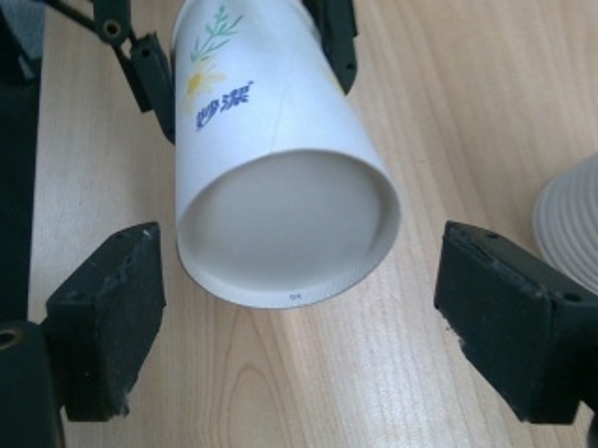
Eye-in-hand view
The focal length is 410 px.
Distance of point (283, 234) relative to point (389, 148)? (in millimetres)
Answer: 144 mm.
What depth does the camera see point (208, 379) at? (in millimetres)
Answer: 179 mm.
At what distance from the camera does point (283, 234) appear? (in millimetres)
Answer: 100 mm.
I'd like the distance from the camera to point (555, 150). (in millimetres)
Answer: 237 mm.
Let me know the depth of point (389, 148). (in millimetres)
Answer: 226 mm.
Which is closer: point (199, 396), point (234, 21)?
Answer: Point (234, 21).
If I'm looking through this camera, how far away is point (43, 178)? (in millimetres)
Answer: 199 mm.
